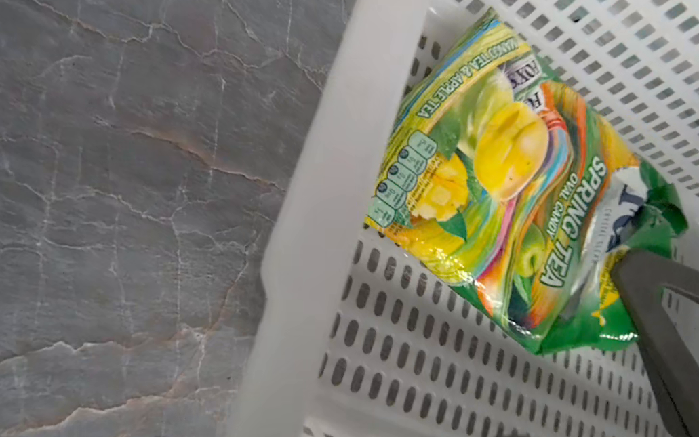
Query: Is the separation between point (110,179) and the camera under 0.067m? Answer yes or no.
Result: No
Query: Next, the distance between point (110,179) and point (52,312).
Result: 0.047m
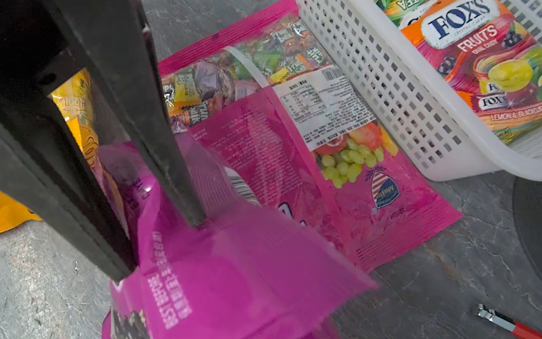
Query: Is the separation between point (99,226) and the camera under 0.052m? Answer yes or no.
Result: No
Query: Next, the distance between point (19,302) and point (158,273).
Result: 0.245m
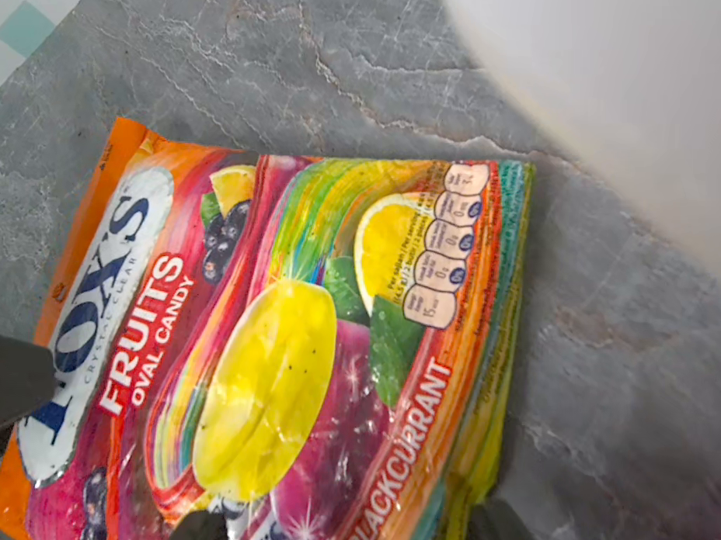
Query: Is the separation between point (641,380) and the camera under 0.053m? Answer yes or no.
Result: No
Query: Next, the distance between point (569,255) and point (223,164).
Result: 0.105m
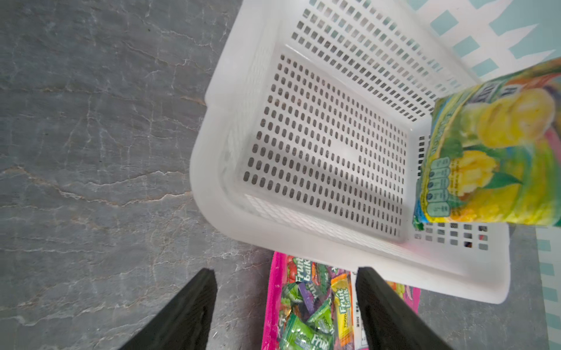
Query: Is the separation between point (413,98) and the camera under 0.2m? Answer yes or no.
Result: No
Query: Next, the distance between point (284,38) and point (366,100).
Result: 0.163m
